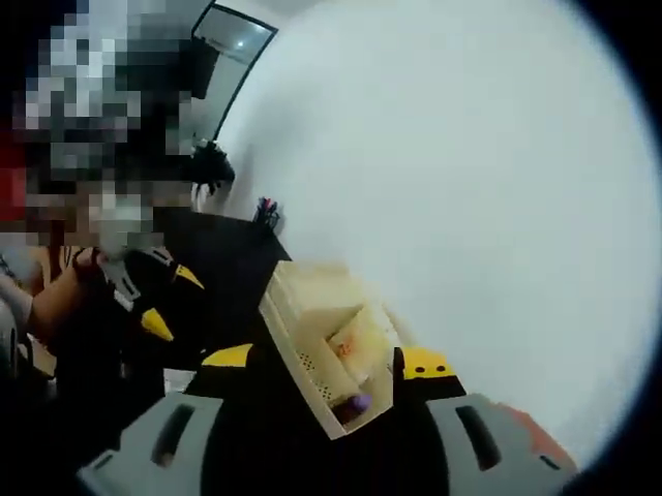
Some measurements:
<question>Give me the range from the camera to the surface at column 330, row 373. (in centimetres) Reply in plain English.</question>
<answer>The camera is 38 cm from the surface at column 330, row 373.</answer>
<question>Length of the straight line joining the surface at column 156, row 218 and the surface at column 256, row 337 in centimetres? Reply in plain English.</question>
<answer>~50 cm</answer>
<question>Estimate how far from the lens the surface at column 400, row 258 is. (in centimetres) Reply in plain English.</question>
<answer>Looks like 48 cm.</answer>
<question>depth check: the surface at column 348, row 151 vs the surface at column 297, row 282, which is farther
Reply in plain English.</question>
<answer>The farther one is the surface at column 348, row 151.</answer>
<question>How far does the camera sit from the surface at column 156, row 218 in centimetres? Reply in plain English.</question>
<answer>I'd estimate 53 cm.</answer>
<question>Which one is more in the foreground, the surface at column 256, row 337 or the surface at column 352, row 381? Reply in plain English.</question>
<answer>The surface at column 352, row 381.</answer>
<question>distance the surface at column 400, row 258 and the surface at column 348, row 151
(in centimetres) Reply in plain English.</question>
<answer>Best guess: 37 cm.</answer>
